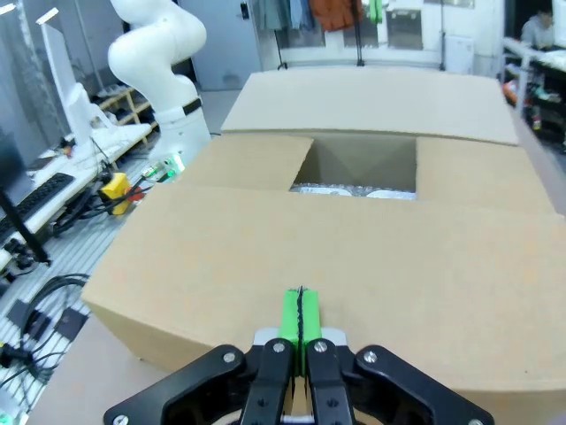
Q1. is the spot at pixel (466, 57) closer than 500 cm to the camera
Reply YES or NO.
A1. YES

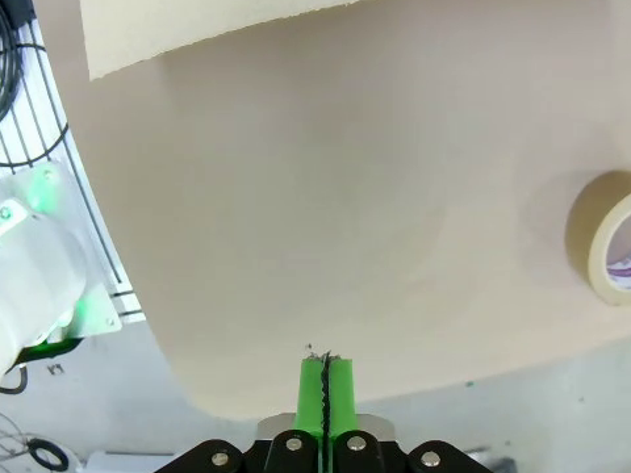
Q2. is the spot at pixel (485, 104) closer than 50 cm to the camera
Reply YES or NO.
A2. YES

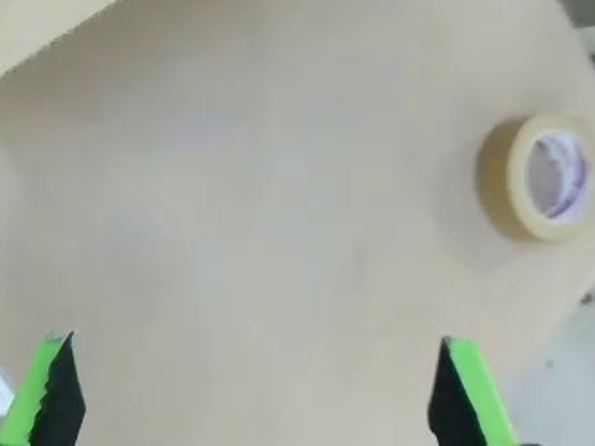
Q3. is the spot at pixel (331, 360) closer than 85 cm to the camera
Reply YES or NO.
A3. YES

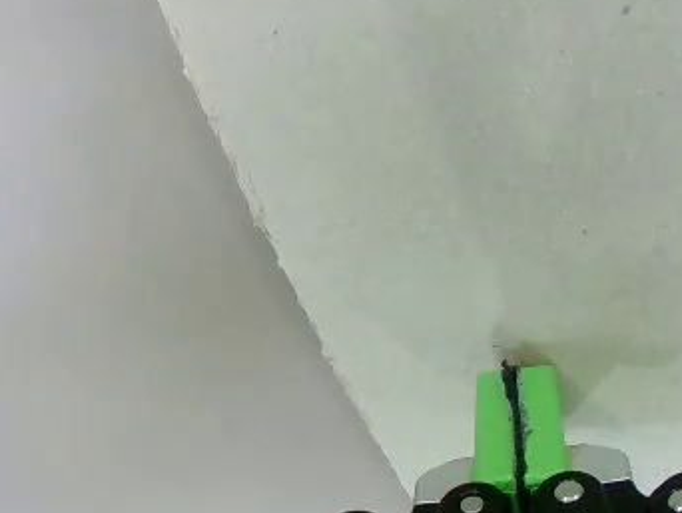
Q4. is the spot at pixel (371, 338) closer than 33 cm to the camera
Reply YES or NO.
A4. YES

